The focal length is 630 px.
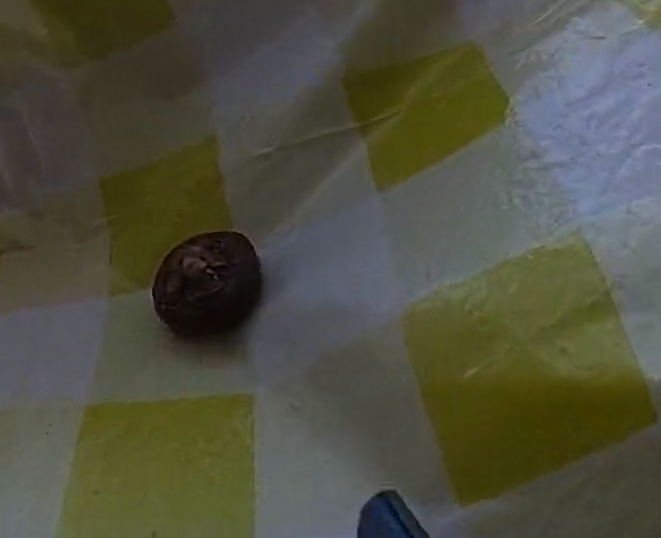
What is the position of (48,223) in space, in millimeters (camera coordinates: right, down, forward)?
(-125, -23, 263)

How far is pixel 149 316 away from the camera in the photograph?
227 mm

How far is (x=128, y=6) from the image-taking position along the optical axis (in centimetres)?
24.6

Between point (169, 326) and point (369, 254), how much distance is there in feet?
0.247

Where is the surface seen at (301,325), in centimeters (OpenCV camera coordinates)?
(-0.9, 1.8, 20.5)

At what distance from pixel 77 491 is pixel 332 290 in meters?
0.101

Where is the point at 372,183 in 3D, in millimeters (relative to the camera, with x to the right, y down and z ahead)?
(16, -30, 221)

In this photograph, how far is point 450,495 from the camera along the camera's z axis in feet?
0.508

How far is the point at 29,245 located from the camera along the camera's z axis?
262 millimetres

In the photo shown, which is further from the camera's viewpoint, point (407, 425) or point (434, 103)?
point (434, 103)

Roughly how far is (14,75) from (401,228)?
0.180 m

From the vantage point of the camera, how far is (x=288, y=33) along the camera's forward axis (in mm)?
252

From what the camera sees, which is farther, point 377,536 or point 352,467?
point 352,467

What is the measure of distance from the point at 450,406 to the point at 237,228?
11.6 cm

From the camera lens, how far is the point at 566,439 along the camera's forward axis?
137 millimetres

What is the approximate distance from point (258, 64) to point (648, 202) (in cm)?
16.6

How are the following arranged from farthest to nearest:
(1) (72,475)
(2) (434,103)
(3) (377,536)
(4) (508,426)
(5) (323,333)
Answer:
(2) (434,103) → (5) (323,333) → (1) (72,475) → (4) (508,426) → (3) (377,536)

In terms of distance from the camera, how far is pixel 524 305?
0.157m

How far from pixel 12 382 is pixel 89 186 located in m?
0.098

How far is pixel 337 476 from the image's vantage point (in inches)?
6.71

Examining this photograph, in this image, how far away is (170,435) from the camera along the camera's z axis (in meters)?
0.185

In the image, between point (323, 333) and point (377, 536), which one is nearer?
point (377, 536)

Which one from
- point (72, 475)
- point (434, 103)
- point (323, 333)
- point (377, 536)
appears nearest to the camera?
point (377, 536)
